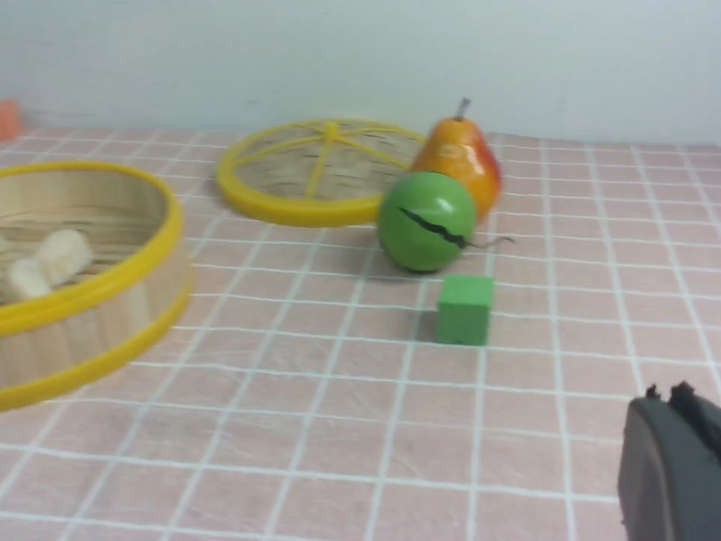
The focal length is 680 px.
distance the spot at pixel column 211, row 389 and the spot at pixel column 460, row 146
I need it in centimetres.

26.0cm

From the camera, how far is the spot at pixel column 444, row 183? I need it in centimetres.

48.6cm

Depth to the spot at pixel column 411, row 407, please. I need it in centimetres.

39.8cm

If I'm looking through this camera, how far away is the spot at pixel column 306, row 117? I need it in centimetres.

77.1cm

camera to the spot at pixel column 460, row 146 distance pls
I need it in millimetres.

525mm

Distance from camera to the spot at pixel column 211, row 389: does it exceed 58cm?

No

